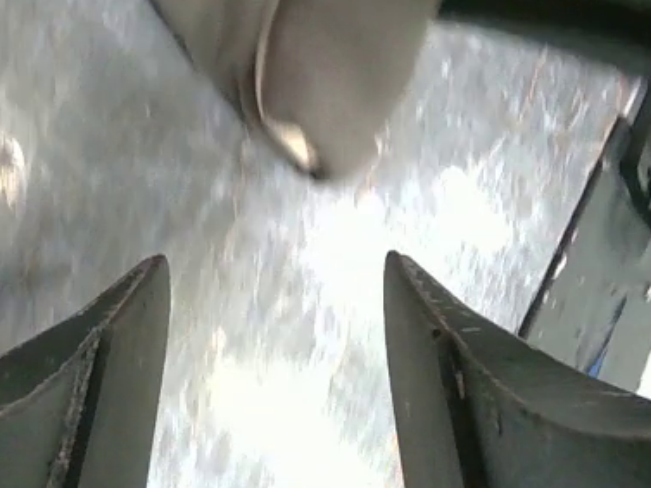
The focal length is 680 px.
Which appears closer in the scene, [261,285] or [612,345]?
[261,285]

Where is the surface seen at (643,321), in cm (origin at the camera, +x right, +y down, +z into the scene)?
(16.9, 4.1, 37.4)

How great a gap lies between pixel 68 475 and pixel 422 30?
14.2 cm

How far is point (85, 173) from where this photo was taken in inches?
5.90

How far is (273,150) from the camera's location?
0.19 meters

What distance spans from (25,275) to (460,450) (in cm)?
9.9

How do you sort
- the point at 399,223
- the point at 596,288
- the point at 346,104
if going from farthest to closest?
the point at 596,288
the point at 399,223
the point at 346,104

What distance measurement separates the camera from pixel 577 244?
1.058 ft

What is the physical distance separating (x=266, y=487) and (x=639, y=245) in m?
0.26

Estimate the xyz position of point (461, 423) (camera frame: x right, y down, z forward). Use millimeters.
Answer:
(17, 22, 88)

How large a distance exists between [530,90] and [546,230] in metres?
0.06

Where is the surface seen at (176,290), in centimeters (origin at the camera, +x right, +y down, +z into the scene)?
(-3.7, 1.2, 17.0)

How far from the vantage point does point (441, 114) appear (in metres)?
0.24

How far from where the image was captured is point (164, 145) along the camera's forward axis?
0.16m

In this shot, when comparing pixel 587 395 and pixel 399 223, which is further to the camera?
pixel 399 223

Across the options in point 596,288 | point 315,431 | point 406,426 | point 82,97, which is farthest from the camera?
point 596,288

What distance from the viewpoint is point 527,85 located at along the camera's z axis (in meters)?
0.28

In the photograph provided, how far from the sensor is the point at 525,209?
29.0 cm

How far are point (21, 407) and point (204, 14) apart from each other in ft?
0.39

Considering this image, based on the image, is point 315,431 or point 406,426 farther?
point 315,431

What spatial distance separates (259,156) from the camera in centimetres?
18.5

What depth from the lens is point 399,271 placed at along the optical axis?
13.5 centimetres
